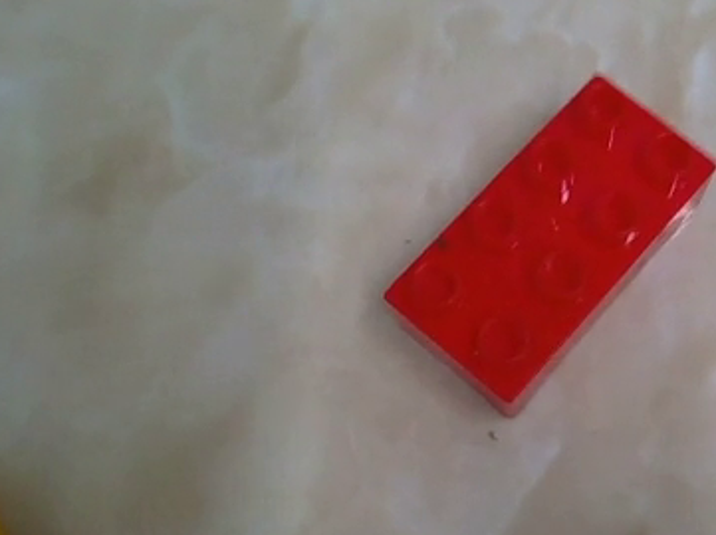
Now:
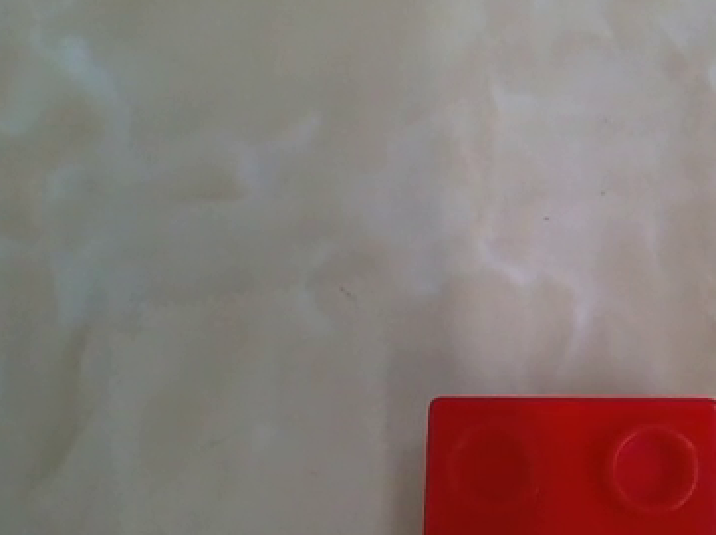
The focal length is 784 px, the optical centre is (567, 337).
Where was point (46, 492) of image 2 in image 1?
[272, 111]
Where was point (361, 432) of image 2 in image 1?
[465, 107]
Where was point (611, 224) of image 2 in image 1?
[627, 21]
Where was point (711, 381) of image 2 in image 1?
[671, 111]
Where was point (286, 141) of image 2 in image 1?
out of view
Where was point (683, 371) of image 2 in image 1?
[656, 103]
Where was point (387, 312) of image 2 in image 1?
[489, 46]
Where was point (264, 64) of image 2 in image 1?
out of view
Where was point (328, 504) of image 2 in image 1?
[440, 141]
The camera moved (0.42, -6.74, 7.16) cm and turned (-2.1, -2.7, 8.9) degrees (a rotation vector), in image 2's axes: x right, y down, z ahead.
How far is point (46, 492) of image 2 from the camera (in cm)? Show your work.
Same point in image 1: (272, 111)
Lens distortion: too large to triangulate
Estimated depth ≈ 10.3 cm
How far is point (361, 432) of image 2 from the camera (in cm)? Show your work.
Same point in image 1: (465, 107)
Lens distortion: small
With the camera's turn undone = (465, 107) rotated by (2.1, 2.7, -8.9) degrees = (465, 93)
Parallax in y = 93 − 432 = -339 px
Pixels from centre = 93 − 337 = -244 px
Depth = (focal length × move down − pixels from centre × move ahead) / parallax = (784 × (-6.74) − (-244) × 7.16) / (-339) = (-5284.16 − (-1747.04)) / (-339) = -3537.12 / (-339) = 10.4 cm
